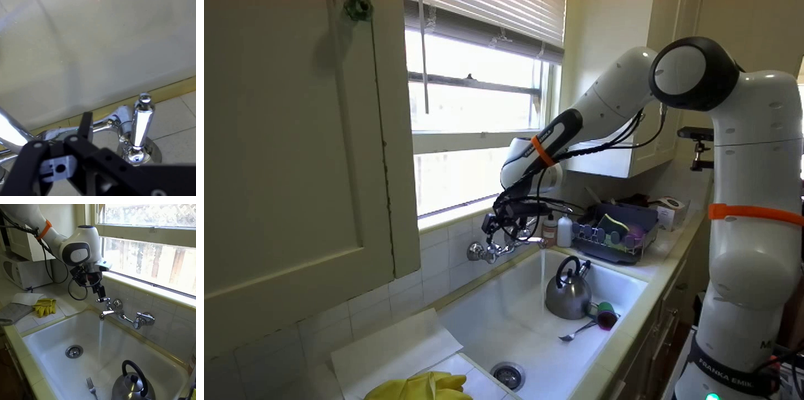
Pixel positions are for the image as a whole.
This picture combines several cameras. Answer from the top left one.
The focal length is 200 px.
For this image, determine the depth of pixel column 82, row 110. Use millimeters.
Estimated at 438 millimeters.
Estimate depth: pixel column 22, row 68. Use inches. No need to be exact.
Maybe 21 inches.
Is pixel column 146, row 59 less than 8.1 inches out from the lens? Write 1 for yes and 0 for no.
0
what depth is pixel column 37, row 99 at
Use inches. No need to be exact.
Pixel column 37, row 99 sits about 19 inches away.
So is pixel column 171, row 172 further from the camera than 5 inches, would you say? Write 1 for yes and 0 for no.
0
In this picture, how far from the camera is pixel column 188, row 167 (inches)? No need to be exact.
About 4 inches from the camera.
